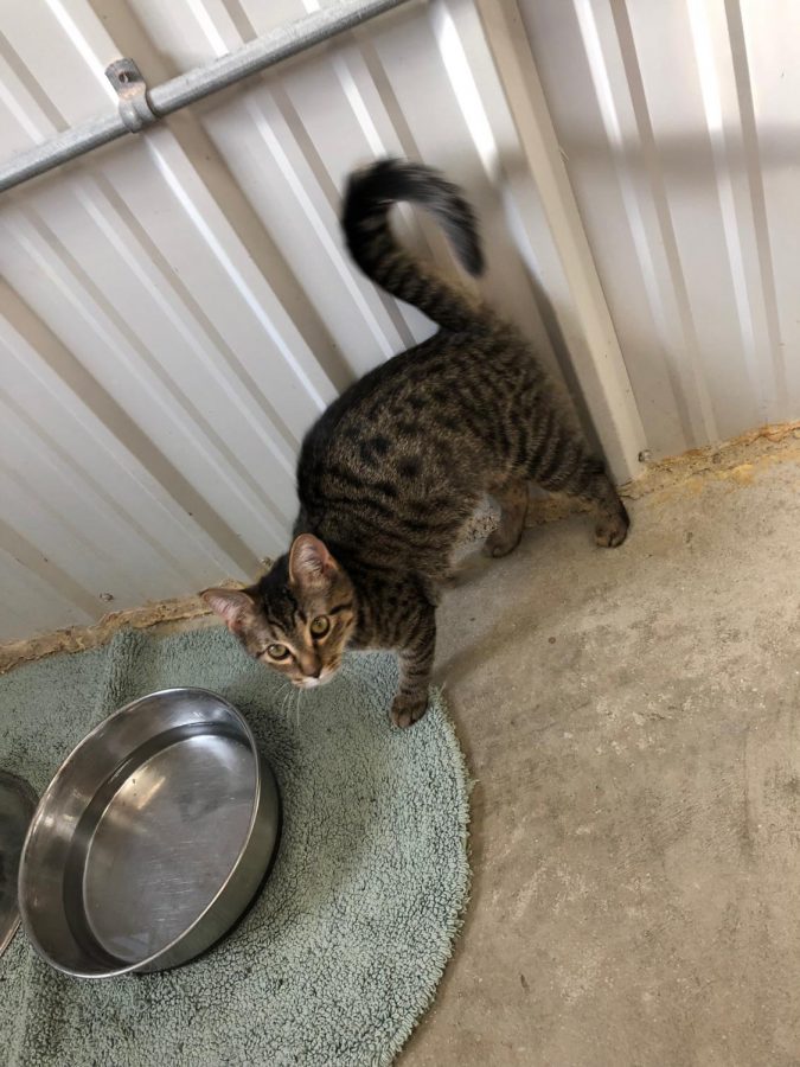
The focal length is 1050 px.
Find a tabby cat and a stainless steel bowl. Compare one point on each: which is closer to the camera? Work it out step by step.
Tabby cat: at (410, 464), depth ≈ 82.4 cm
Stainless steel bowl: at (148, 838), depth ≈ 92.1 cm
Compare the depths: 82.4 < 92.1
Answer: tabby cat
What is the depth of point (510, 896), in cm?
79.8
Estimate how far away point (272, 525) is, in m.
1.03
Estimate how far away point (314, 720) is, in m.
0.95
